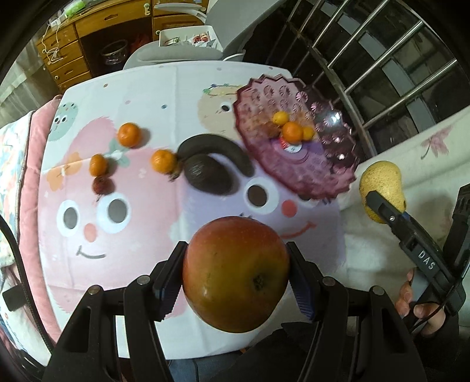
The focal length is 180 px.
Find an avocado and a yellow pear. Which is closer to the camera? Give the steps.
Avocado: at (204, 173), depth ≈ 25.7 cm
Yellow pear: at (382, 177), depth ≈ 13.9 cm
Depths: 13.9 < 25.7
Closer to the camera: yellow pear
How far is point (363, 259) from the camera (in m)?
0.287
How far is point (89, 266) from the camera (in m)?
0.225
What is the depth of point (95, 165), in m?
0.232
